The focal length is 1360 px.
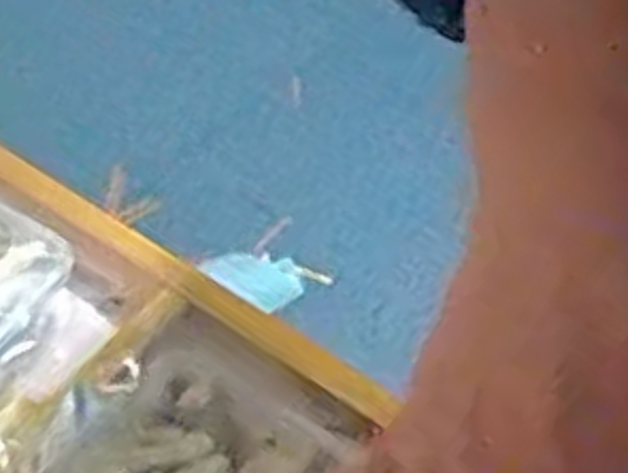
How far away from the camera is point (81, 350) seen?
559 mm

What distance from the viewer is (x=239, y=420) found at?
0.53 m

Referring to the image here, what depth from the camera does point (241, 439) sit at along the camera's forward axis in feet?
1.71

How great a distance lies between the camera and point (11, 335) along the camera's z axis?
1.834 feet

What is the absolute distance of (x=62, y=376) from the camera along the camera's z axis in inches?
21.68

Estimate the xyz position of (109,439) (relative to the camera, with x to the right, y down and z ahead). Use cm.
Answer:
(-7.8, 7.8, 52.0)

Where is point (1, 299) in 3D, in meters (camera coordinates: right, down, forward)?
(-0.132, 0.027, 0.567)

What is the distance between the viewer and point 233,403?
0.53 meters

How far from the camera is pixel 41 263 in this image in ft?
1.92

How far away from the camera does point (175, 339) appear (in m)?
0.55

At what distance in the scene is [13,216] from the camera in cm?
59.4

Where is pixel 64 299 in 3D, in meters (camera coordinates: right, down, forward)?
(-0.106, 0.027, 0.575)
